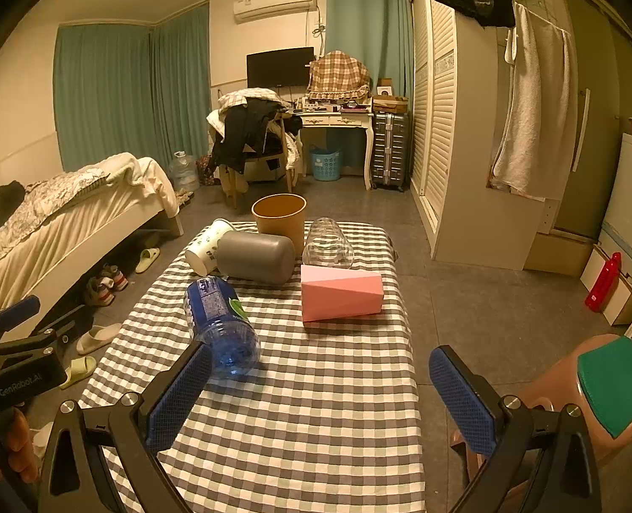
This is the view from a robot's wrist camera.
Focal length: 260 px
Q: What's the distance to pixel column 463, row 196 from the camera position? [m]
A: It's roughly 1.097 m from the lens.
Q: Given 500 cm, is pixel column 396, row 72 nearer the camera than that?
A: Yes.
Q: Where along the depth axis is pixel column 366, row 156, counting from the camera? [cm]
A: Looks like 217.1 cm.
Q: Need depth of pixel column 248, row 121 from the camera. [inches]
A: That's 57.1 in.
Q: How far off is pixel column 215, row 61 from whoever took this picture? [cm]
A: It's roughly 229.4 cm from the lens.
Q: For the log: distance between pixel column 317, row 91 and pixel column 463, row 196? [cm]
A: Looks like 180.8 cm.
